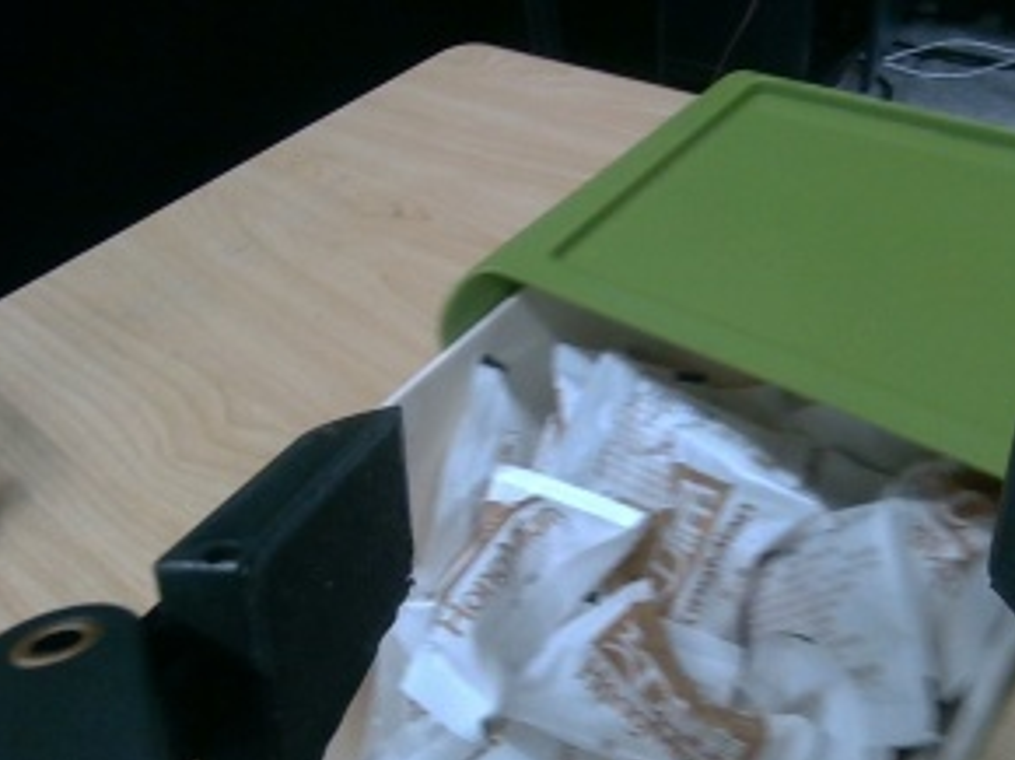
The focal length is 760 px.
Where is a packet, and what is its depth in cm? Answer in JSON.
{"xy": [558, 534], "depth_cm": 18.4}
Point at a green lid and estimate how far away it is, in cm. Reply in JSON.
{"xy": [918, 260], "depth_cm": 18.1}
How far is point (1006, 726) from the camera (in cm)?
22.6
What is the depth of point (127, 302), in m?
0.415
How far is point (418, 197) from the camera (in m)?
0.463
